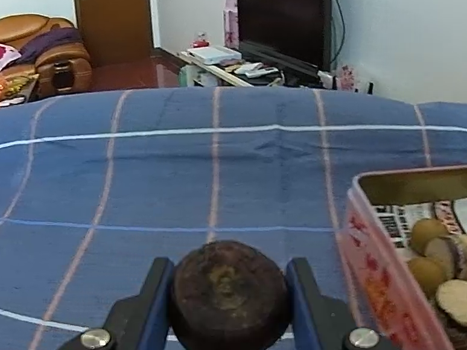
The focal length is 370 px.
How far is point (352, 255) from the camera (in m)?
0.218
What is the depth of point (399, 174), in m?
0.231
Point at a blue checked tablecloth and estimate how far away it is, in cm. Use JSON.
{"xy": [180, 174], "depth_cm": 29.4}
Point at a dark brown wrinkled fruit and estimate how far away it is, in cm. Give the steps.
Position in the image: (228, 306)
Edges: (172, 329), (284, 273)
Size in pixels = √((284 − 172)² + (329 − 273)²) = 125 px
Actual size ≈ 3.6 cm
Depth = focal length × actual size / size in pixels = 370 × 3.6 / 125 = 10.7 cm
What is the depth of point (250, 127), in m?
0.300
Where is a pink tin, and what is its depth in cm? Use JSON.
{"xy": [385, 294], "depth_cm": 17.1}
